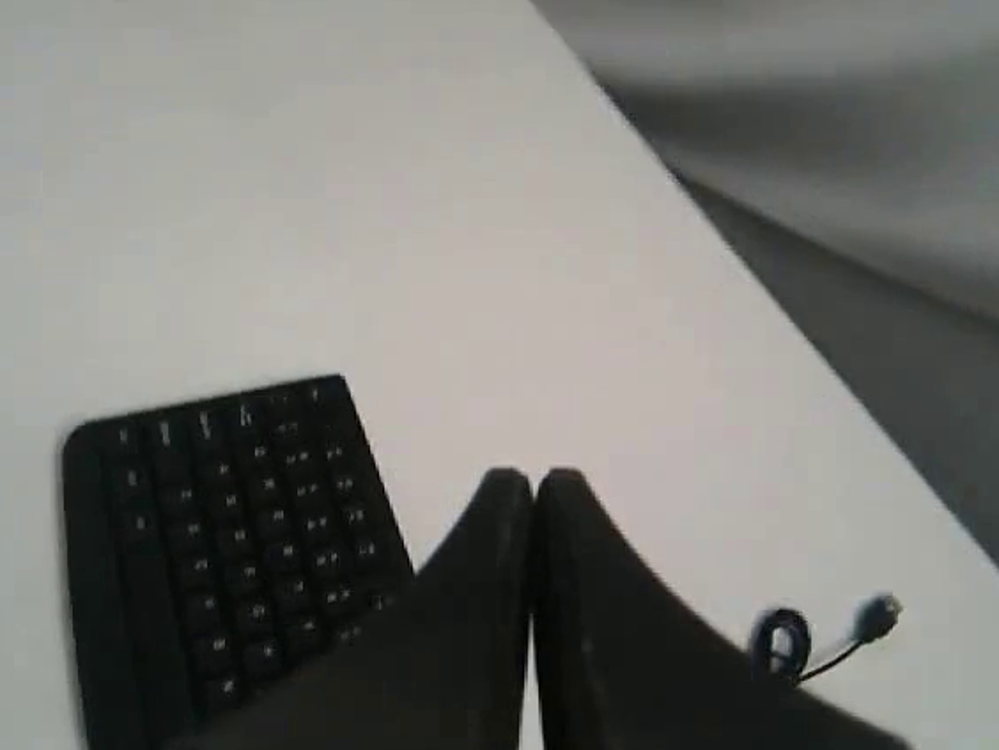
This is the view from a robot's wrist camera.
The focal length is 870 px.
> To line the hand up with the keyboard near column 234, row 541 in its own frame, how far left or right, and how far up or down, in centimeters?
You'd move 13.4 centimeters to the left and 16.3 centimeters down.
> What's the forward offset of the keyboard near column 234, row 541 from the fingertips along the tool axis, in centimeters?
Looks like 25.5 centimeters.
